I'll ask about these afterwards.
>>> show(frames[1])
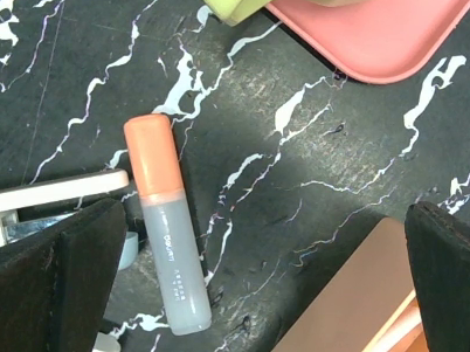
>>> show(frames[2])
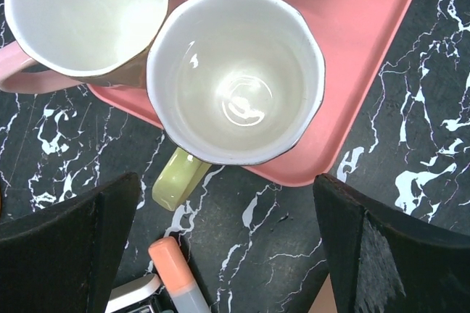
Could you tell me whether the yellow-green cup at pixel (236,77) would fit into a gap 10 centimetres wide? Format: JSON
{"answer": true}
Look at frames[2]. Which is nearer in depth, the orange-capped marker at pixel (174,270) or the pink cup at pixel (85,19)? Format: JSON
{"answer": "pink cup"}
